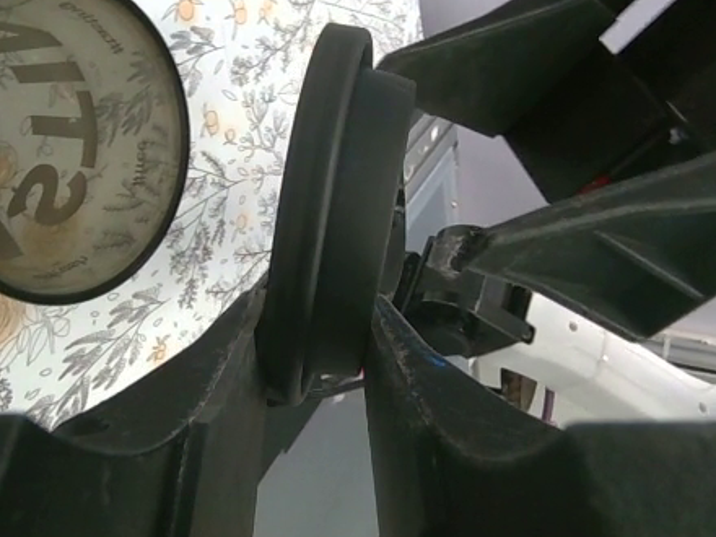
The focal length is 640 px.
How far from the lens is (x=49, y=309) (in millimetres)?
275

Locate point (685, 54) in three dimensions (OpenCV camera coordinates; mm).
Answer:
(115, -75, 224)

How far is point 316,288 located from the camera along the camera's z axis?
11.5 centimetres

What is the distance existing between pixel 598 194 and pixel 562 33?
0.08m

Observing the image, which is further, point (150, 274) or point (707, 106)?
point (150, 274)

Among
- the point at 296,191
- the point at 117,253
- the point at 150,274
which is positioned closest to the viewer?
the point at 296,191

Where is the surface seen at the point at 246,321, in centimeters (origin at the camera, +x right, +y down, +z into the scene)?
(-2.1, 1.0, 12.0)

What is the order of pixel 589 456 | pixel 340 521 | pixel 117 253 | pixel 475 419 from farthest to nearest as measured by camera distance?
pixel 340 521, pixel 117 253, pixel 475 419, pixel 589 456

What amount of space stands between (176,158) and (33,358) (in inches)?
5.14

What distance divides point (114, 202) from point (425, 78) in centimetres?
11.1

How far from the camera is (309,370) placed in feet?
0.41

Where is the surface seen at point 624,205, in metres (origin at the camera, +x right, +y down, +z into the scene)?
(0.068, -0.016, 0.166)

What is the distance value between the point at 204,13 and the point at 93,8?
0.570 feet

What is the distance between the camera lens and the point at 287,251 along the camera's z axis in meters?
0.11

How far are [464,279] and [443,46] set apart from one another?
0.25 metres

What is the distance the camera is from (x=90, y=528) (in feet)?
0.15

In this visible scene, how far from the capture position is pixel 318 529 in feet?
1.83

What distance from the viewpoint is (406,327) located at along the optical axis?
11.8 cm

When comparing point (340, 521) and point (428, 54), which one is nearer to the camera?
point (428, 54)

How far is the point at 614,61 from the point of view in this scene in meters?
0.23

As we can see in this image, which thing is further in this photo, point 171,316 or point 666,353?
point 666,353

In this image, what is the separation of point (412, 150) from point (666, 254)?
46.1 cm

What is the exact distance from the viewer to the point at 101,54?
19.4 cm
